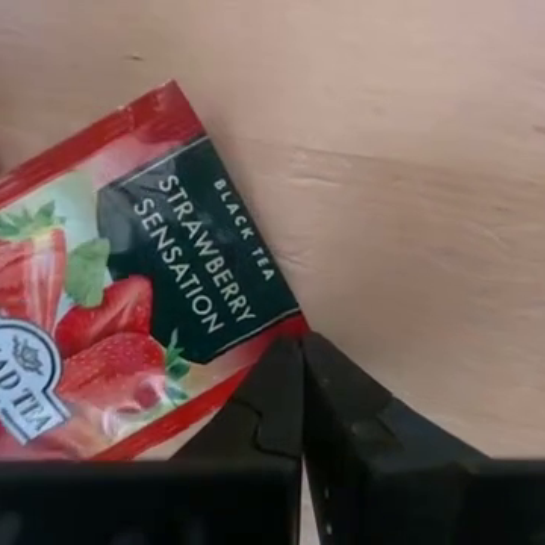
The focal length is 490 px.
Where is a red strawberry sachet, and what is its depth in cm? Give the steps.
Pixel: (82, 300)
Edge pixels: (3, 177), (151, 444)
Size in the image = √((151 - 3)² + (444 - 177)²) = 305 px
Actual size ≈ 6.0 cm
Depth = focal length · actual size / size in the image = 490 · 6.0 / 305 = 9.6 cm
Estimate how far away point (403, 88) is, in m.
0.09
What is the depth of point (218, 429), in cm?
6.3
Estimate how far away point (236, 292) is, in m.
0.10
